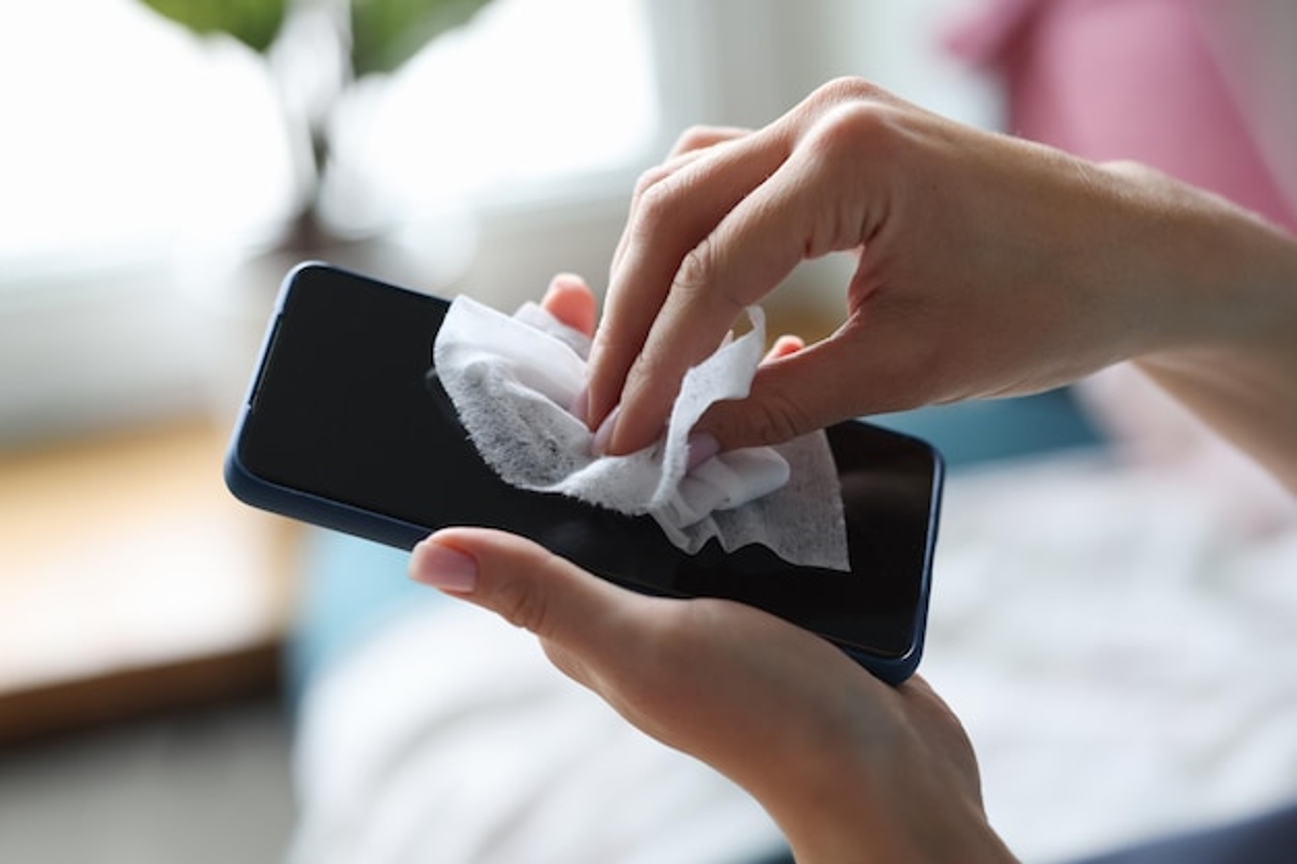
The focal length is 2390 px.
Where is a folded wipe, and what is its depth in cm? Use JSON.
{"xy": [653, 479], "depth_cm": 49.6}
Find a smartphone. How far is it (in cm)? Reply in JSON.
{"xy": [431, 475], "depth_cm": 49.9}
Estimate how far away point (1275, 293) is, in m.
0.541
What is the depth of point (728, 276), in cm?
48.3
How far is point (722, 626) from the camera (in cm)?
46.8
